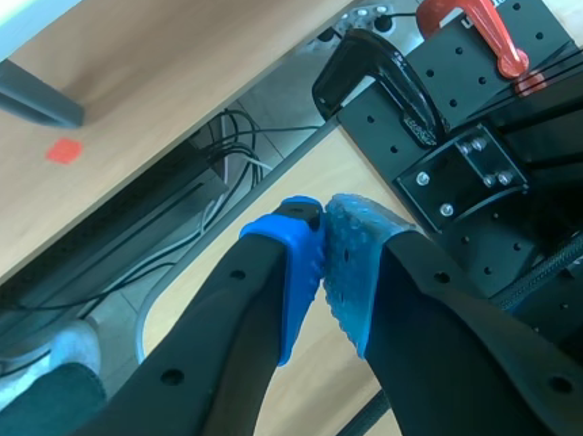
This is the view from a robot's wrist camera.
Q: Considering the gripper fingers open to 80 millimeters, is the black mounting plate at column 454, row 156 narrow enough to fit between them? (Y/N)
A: Y.
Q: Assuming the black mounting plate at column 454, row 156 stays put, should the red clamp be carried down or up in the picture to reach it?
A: Down.
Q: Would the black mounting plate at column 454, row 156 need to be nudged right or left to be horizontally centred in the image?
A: Left.
